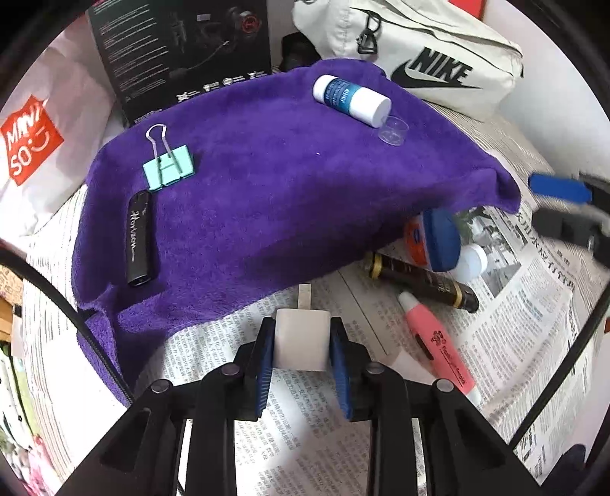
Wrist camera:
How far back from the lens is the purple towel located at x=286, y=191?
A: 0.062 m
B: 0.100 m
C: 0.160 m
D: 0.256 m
C

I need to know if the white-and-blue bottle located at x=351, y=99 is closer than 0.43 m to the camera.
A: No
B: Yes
B

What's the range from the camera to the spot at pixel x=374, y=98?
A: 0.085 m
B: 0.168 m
B

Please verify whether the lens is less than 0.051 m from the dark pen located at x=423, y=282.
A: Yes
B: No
B

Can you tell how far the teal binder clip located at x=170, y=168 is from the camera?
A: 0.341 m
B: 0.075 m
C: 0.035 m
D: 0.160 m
D

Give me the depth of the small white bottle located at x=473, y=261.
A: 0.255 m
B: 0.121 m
B

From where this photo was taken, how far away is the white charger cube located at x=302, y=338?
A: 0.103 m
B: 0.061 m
A

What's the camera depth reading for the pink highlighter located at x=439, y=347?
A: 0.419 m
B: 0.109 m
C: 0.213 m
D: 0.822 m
B

